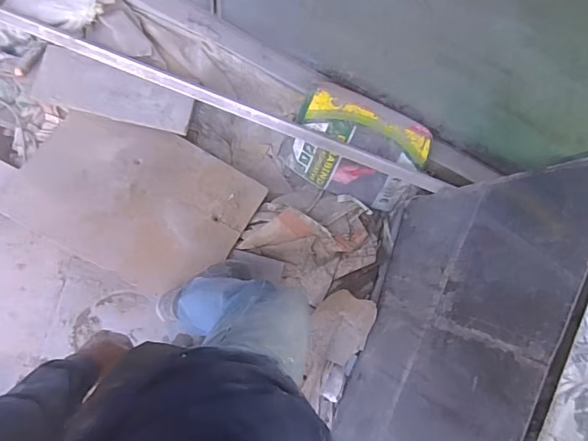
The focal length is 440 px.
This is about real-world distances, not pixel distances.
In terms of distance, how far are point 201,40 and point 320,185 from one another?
22.62 inches

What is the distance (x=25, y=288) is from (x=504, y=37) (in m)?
1.47

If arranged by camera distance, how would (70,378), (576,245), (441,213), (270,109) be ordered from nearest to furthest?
(70,378) < (576,245) < (441,213) < (270,109)

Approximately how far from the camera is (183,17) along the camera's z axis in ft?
4.35

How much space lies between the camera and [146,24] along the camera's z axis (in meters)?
1.35

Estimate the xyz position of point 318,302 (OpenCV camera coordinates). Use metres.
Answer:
(0.076, 0.252, 1.348)

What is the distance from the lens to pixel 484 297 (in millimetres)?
896

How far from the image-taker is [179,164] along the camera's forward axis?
4.361 feet

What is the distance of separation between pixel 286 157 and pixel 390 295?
554 mm

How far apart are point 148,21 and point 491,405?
135.1 cm

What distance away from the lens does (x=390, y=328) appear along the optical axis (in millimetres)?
1210

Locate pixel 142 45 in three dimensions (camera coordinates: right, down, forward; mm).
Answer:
(-458, -529, 1360)

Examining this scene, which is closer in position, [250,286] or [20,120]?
[250,286]

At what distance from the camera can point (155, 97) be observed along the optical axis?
137.0 cm

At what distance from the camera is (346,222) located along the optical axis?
4.686 ft

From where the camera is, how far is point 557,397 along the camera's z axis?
0.63 m

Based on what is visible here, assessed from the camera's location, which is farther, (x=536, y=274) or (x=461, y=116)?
(x=461, y=116)

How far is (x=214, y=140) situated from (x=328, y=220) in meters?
0.46

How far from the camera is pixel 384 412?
3.469ft

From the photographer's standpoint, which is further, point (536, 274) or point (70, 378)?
point (536, 274)

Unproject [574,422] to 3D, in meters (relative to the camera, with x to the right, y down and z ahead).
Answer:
(0.413, 0.297, 0.625)

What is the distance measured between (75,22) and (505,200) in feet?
4.23

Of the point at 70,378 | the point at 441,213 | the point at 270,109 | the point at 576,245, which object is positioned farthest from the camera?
the point at 270,109
